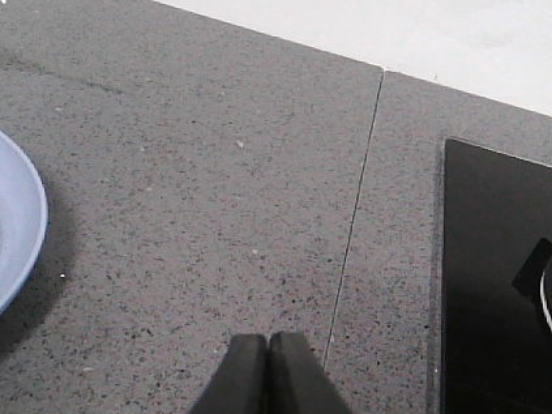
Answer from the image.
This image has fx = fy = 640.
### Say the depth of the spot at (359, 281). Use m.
around 0.379m

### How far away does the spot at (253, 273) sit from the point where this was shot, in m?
around 0.365m

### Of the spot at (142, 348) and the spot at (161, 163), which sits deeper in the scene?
the spot at (161, 163)

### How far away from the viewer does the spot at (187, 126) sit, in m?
around 0.467m

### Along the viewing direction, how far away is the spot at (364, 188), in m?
around 0.453m

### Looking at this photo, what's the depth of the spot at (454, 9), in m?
around 0.564m

